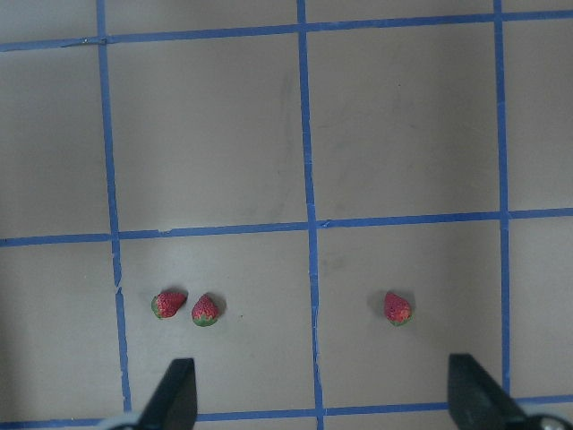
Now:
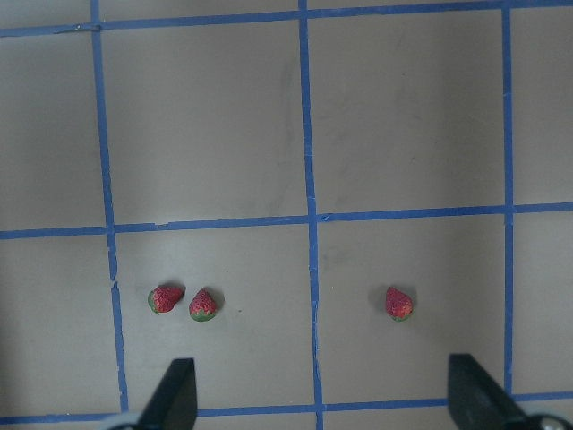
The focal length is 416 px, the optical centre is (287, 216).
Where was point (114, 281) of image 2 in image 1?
[118, 287]
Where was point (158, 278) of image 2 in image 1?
[162, 283]
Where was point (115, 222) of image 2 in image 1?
[120, 229]
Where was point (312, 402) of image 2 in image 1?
[313, 407]
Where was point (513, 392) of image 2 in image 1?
[512, 396]
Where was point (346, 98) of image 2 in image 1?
[344, 108]
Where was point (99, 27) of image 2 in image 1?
[105, 40]
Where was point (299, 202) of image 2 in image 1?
[299, 209]
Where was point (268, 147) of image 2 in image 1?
[268, 155]
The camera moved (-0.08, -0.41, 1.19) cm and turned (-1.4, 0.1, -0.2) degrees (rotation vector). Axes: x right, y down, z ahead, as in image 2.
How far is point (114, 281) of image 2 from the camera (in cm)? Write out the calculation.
Same point in image 1: (118, 287)
Lens distortion: small
With the camera's turn undone = (118, 287) rotated by (1.4, -0.1, 0.2) degrees = (118, 276)
Disparity in y = 276 - 281 = -5 px, too small to triangulate
Depth by eye ≈ 50.9 cm
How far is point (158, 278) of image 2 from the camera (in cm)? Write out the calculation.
Same point in image 1: (162, 283)
Lens distortion: small
With the camera's turn undone = (162, 283) rotated by (1.4, -0.1, 0.2) degrees = (161, 272)
Disparity in y = 272 - 278 = -6 px, too small to triangulate
Depth by eye ≈ 50.8 cm
